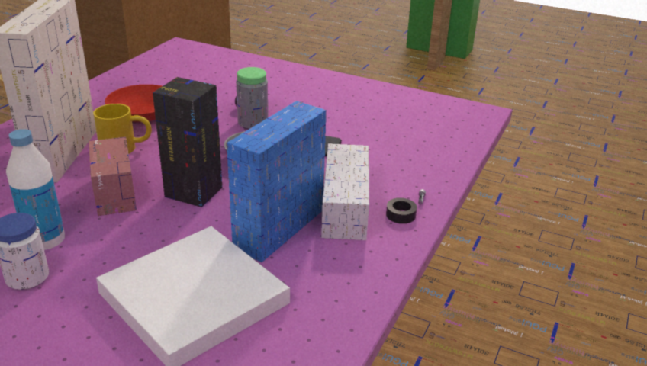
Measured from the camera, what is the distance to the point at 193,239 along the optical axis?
3.402ft

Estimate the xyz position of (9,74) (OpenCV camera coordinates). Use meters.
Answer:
(-0.513, -0.178, 1.110)

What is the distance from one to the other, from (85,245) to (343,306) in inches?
16.65

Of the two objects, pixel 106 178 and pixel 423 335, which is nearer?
pixel 106 178

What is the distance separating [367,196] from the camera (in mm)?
1080

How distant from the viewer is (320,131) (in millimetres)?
1068

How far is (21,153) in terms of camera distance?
0.979 meters

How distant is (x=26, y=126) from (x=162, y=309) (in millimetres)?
469

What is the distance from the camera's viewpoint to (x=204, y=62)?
1710 millimetres

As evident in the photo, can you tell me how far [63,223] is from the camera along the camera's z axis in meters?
1.115

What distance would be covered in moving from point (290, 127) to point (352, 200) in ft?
0.513

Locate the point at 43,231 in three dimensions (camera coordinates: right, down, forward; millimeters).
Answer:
(-428, 74, 1036)

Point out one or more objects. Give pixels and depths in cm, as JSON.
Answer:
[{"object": "bottle", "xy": [34, 187], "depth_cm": 99.6}, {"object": "box", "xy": [276, 178], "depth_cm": 100.0}, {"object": "jar", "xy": [252, 97], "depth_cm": 136.5}, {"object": "mug", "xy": [119, 124], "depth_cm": 127.0}]

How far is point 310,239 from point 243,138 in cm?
21.7

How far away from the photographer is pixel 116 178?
1108 millimetres

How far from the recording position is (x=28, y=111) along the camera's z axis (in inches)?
45.06

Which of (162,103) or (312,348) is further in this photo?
(162,103)
